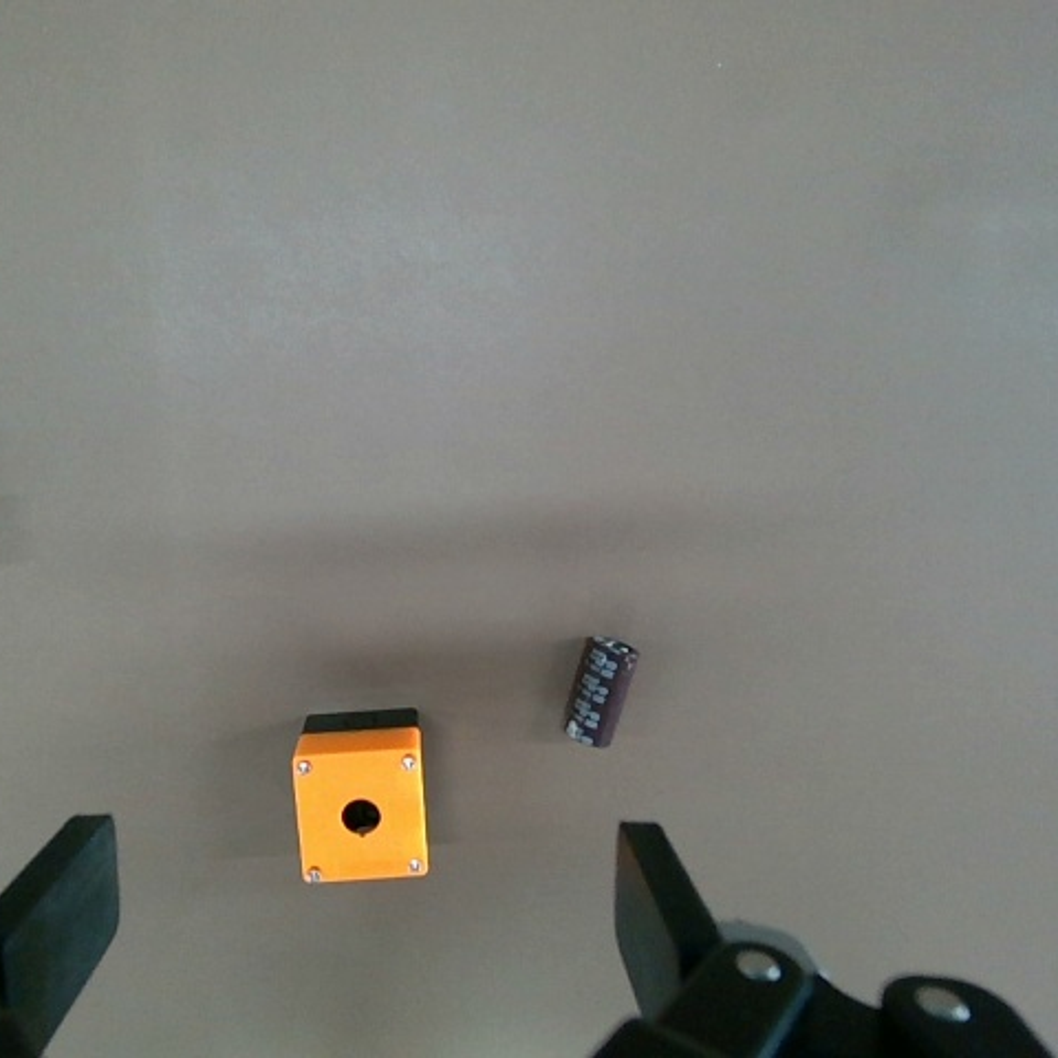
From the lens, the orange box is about four hundred seventy-nine millimetres away.
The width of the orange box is seventy-one millimetres.
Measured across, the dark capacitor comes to thirty-one millimetres.
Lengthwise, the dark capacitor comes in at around sixty-six millimetres.
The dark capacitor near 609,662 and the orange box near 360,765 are one hundred sixty millimetres apart.
